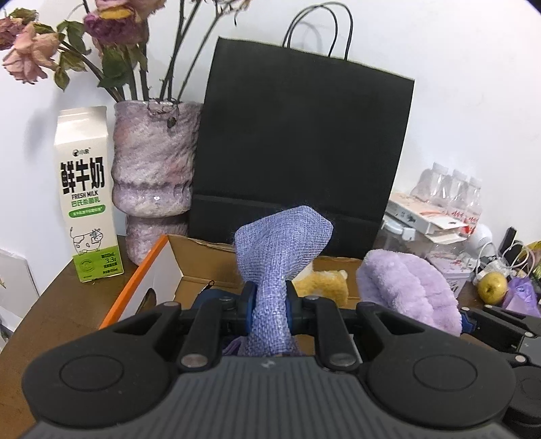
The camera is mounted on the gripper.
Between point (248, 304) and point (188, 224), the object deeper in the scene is point (188, 224).
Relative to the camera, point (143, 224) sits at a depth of 31.6 cm.
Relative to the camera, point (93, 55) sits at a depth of 22.4 cm.
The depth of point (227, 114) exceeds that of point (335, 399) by 22.5 cm.
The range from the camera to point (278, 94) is 26.3 cm.
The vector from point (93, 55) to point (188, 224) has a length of 28.9 cm.
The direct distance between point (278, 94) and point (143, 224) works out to 24.2 cm.
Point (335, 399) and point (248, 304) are 6.6 cm apart.
